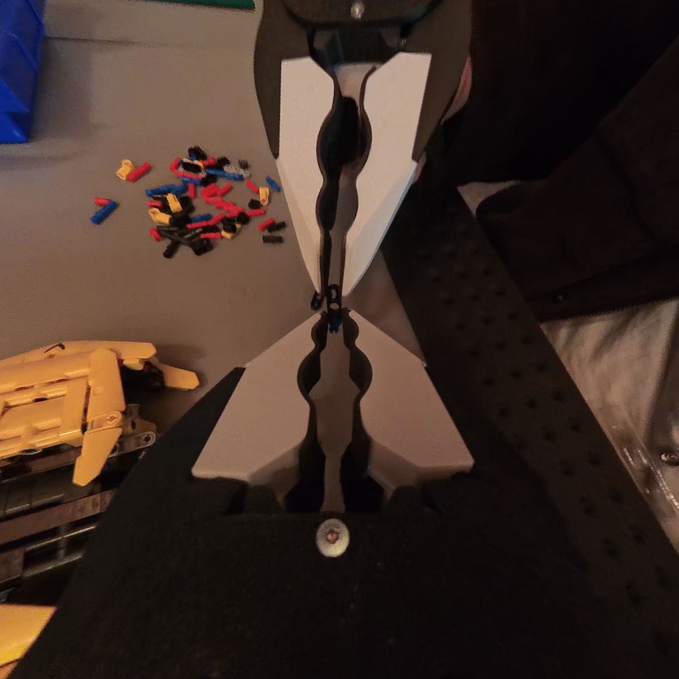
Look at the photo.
Which is at a greater distance from the camera, the small black connector near (332, 297) or the grey table near (220, 301)? Answer in a sentence.
Answer:
The grey table, it's more distant.
How much farther off is point (452, 120) than the black perforated strip near (496, 367)? Answer in a sentence.
Answer:
It's 4.5 cm deeper.
what is distance of the blue bin near (15, 73) to the camera
Answer in a sentence.
Answer:
It's about 22.3 cm away.
Is distance camera to the partly built yellow car near (66, 404) smaller than 30 cm? Yes or no?
Answer:
yes
What's the distance from my viewpoint to point (107, 421)? Answer in a sentence.
Answer:
It's 13.0 cm away.
